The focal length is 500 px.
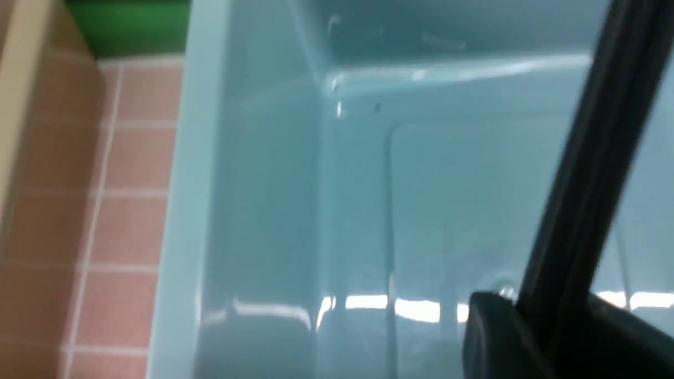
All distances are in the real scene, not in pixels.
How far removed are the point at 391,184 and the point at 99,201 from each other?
0.443 ft

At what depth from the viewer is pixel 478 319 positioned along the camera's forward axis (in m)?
0.096

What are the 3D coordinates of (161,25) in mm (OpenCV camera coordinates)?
(-83, -77, 242)

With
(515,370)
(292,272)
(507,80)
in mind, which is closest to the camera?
(515,370)

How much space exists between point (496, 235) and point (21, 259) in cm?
19.0

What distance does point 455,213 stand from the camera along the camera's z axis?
205 mm

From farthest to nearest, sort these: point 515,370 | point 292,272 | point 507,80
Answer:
point 507,80 > point 292,272 > point 515,370

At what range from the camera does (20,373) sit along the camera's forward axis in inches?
8.06

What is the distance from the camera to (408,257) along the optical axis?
0.666 feet

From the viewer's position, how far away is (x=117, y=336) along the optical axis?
0.710ft

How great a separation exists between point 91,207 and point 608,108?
220mm

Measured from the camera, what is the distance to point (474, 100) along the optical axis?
21.9 centimetres

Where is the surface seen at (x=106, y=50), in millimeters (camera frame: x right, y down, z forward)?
(-114, -69, 253)

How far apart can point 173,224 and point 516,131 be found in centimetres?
14.4

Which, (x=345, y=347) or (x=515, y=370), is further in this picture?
(x=345, y=347)

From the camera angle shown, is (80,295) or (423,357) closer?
(423,357)

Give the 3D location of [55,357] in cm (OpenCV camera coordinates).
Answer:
(-12.2, 7.2, 21.9)

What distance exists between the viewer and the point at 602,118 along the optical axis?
89mm

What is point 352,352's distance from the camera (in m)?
0.196

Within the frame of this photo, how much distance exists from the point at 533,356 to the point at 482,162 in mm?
132

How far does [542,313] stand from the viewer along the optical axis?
10.5 centimetres

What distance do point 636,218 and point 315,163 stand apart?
0.421 ft
